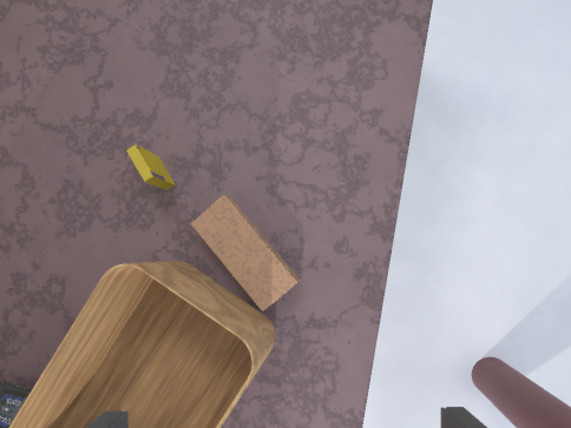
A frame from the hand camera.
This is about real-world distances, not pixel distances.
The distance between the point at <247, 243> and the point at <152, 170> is 12.2 cm.
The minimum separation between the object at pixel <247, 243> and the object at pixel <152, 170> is 5.3 cm.
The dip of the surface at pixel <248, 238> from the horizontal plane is 0°.
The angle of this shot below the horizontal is 81°.
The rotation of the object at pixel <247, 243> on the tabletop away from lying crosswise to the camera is 50°.
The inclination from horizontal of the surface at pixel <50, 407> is 90°.
